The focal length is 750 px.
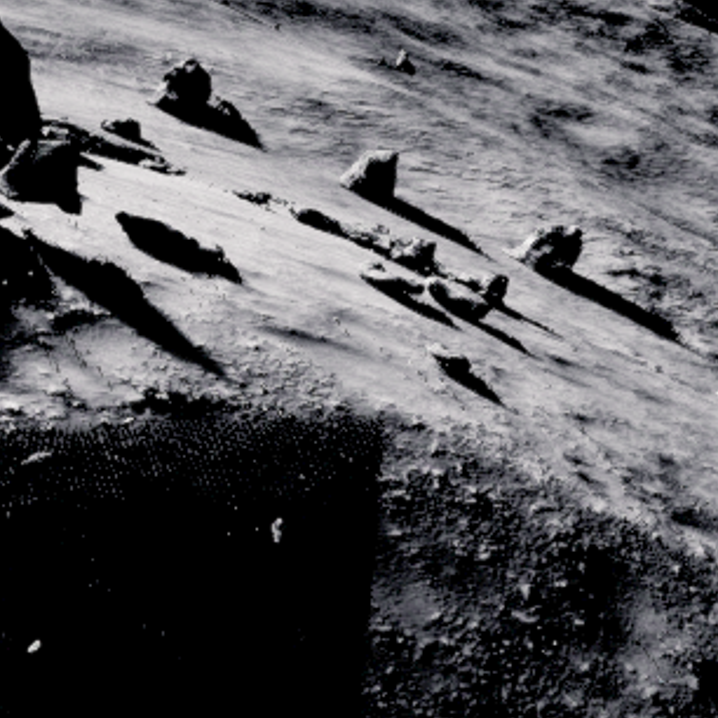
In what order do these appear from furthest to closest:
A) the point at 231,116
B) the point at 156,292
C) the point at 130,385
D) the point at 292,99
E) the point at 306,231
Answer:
the point at 292,99
the point at 231,116
the point at 306,231
the point at 156,292
the point at 130,385

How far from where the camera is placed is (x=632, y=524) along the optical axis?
21.1 feet

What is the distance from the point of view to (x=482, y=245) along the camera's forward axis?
3674cm

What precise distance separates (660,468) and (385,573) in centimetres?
533

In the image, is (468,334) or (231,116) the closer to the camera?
(468,334)

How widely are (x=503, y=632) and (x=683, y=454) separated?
6555mm

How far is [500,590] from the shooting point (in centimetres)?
498

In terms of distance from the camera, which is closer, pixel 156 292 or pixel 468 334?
pixel 156 292

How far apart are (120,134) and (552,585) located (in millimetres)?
27723

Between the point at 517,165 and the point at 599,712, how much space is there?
58637 mm

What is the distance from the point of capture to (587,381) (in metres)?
12.4

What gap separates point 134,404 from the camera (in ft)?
14.0

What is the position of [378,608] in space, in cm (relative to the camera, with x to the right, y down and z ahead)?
(11, 146, 430)

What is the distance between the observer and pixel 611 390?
41.4 feet

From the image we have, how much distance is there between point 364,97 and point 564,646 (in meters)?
60.2

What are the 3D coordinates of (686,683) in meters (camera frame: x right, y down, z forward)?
(2.15, 2.19, 5.17)

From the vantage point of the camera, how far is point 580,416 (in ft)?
30.7

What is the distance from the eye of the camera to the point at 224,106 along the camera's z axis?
45.1 metres

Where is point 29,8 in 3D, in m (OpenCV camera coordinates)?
(-21.74, -22.64, 50.22)

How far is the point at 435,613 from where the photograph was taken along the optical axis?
4.50m

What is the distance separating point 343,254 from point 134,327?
348 inches

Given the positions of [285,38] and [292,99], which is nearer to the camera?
[292,99]

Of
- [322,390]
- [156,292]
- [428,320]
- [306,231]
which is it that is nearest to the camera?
[322,390]
